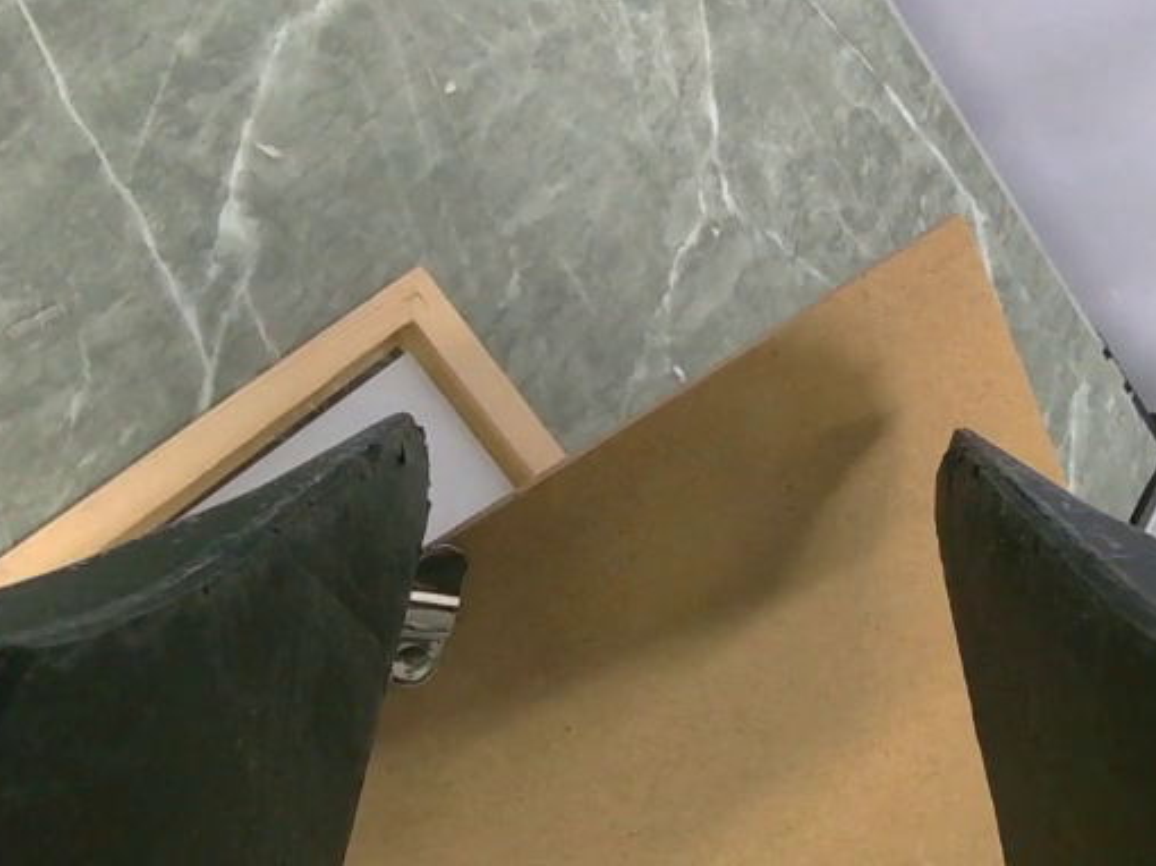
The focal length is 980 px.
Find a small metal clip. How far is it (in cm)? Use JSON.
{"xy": [443, 565], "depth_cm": 14.9}
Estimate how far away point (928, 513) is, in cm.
16.9
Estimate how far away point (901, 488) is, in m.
0.166
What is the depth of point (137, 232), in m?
0.320
